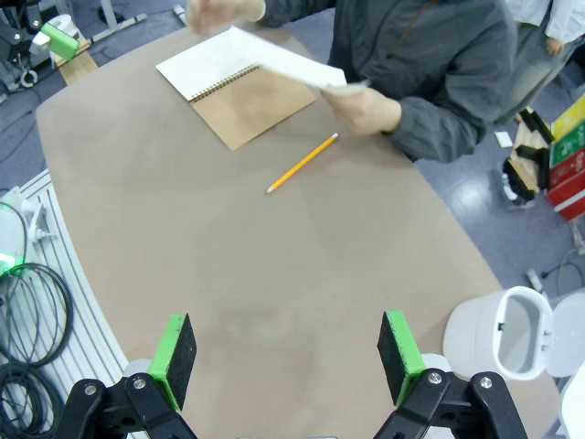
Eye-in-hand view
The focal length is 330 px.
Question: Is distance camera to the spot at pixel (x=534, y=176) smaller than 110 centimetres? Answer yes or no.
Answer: No

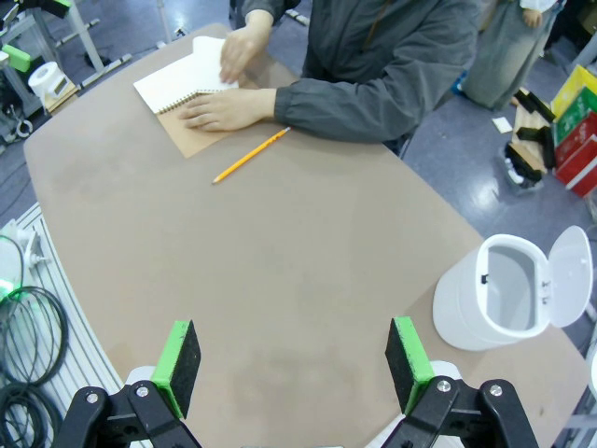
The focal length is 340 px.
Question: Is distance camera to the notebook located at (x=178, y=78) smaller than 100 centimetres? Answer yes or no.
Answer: Yes

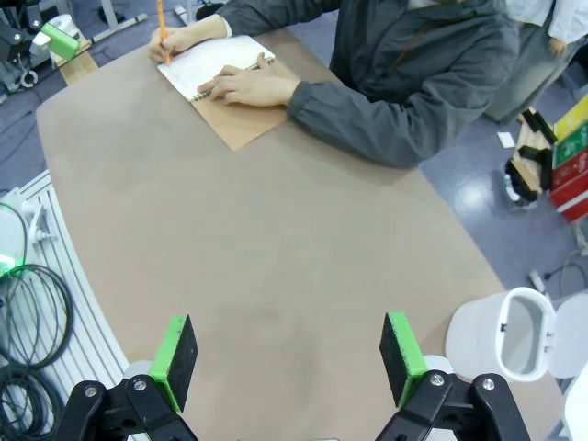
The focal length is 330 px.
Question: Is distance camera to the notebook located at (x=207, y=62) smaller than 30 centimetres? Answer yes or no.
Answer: No

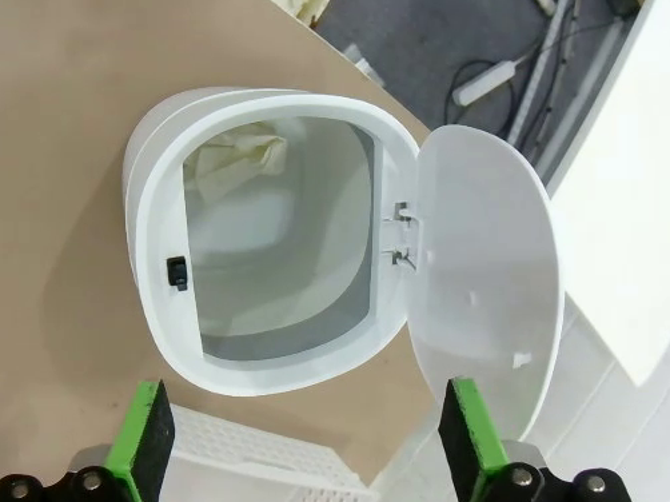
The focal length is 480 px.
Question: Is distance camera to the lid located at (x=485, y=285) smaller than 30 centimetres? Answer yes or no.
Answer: Yes

